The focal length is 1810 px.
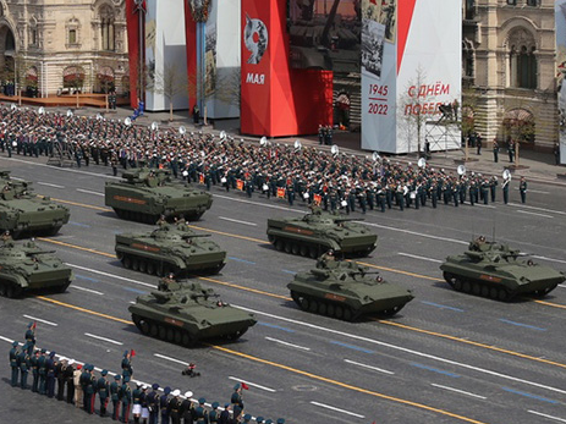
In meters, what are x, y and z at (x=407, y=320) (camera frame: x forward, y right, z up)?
(64.41, 4.45, -3.88)

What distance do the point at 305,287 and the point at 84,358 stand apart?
32.7 ft

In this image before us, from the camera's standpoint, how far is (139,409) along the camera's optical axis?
2023 inches

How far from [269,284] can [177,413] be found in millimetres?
20794

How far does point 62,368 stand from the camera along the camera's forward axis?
179 ft

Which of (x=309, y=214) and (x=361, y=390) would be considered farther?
(x=309, y=214)

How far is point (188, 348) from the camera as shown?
60774mm

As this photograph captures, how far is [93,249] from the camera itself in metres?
79.1

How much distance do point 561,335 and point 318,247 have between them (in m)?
16.3

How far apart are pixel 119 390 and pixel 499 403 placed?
439 inches

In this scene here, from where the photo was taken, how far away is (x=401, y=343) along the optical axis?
6092 cm

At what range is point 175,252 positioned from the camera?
7160 centimetres

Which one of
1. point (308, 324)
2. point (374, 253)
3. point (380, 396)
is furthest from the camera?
point (374, 253)

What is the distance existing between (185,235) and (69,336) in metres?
11.6

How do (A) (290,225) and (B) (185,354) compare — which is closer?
(B) (185,354)

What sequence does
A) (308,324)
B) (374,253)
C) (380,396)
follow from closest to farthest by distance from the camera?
(380,396) → (308,324) → (374,253)

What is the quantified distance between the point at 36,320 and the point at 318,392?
14.7 m

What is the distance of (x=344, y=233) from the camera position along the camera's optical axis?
75014 millimetres

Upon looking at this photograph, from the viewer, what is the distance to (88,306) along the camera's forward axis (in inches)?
2662

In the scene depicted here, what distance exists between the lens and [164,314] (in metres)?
60.9

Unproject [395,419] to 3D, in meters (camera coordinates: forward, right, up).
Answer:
(51.43, 3.20, -5.92)

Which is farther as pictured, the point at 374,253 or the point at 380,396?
the point at 374,253

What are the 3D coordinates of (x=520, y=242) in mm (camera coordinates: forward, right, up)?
(78885, 10378, -1337)
